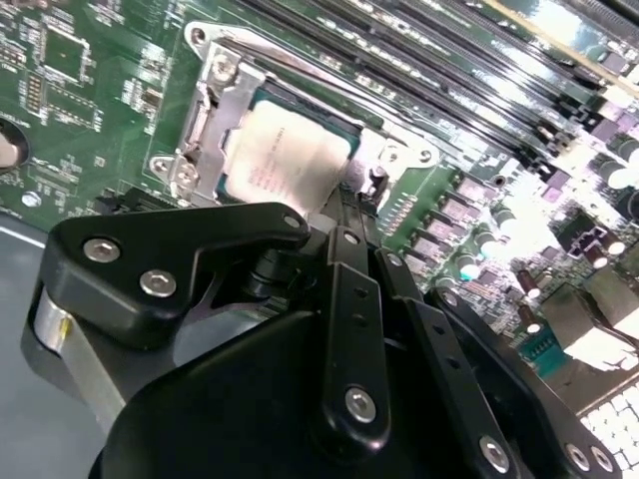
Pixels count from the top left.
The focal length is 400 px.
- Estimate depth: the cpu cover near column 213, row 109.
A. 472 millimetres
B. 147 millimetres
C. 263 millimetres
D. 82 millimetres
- B.
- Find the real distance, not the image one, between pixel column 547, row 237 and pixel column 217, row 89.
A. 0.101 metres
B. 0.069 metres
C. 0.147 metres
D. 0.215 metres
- C.
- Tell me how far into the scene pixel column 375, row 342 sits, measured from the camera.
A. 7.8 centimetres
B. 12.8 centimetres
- A.
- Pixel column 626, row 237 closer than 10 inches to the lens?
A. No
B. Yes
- B.
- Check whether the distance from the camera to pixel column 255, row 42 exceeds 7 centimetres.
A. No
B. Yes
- B.
